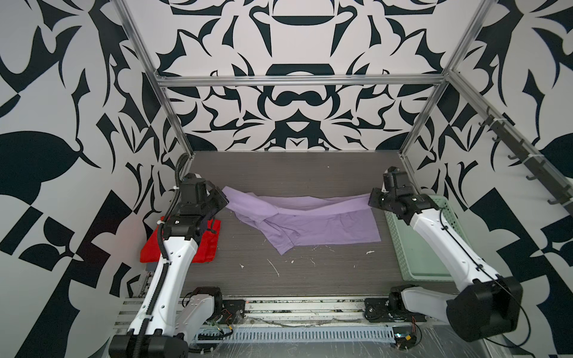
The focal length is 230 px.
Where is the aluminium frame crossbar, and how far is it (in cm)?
(302, 80), 91.4 cm
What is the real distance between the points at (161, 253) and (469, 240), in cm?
100.3
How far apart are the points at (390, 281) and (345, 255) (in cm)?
17.4
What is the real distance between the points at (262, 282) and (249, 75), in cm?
82.5
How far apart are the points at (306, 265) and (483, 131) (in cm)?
78.2
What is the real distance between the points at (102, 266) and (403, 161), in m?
1.37
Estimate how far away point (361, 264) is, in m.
0.85
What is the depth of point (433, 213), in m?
0.54
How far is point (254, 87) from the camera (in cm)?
99.8
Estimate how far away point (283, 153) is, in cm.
126.5
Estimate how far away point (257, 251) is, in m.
0.89
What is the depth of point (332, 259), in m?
0.87
